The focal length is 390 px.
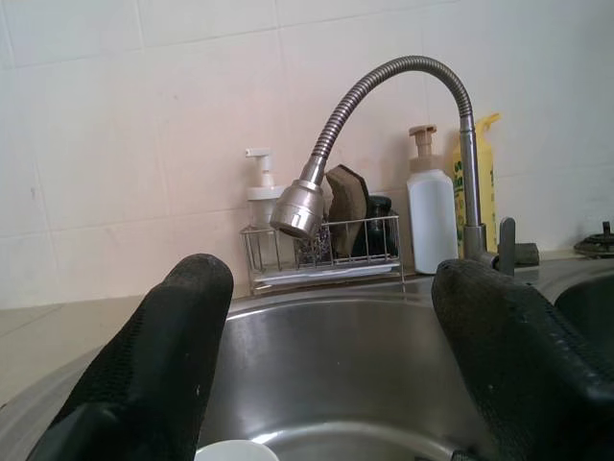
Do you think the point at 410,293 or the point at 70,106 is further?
the point at 70,106

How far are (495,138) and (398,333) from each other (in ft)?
1.000

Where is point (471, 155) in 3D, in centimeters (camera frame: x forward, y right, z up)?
(42.7, 17.7, 8.2)

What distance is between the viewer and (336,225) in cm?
49.6

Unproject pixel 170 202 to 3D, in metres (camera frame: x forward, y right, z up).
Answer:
(0.572, -0.202, 0.041)

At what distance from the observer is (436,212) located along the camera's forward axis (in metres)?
0.490

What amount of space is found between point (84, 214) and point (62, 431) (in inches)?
23.69

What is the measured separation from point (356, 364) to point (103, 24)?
56.6 centimetres

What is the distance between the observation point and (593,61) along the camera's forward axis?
52.6 cm

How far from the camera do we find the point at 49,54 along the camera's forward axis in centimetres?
55.1

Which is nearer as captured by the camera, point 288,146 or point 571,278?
point 571,278

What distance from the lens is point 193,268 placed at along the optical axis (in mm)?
92

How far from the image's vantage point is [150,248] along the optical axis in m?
0.582

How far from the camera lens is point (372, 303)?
463 millimetres

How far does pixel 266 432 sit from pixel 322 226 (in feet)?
0.820

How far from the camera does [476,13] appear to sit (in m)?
0.524

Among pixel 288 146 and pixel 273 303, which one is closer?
pixel 273 303

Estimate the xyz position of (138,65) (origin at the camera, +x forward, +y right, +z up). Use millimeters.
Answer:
(549, -240, 231)

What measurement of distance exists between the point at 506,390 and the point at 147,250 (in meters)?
0.581

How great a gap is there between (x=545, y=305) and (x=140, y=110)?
1.944 ft

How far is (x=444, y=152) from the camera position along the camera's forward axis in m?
0.543
